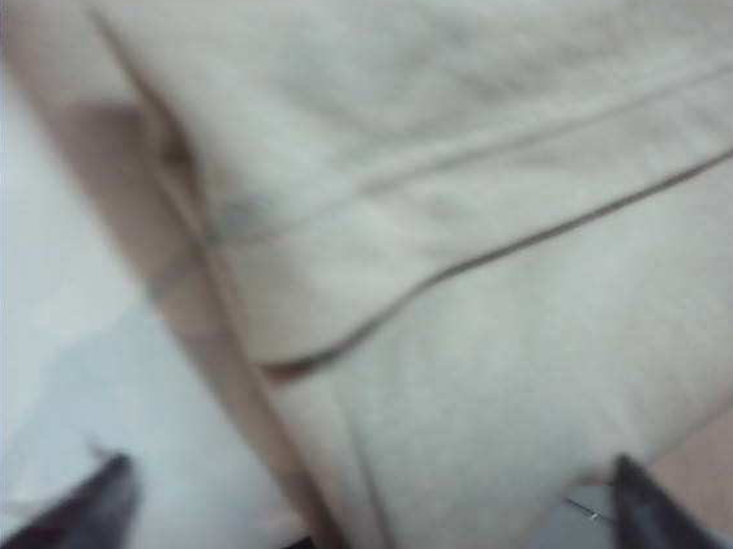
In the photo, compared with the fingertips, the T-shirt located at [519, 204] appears higher.
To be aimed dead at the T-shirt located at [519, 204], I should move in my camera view up.
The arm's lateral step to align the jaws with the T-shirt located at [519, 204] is 30 mm to the right.
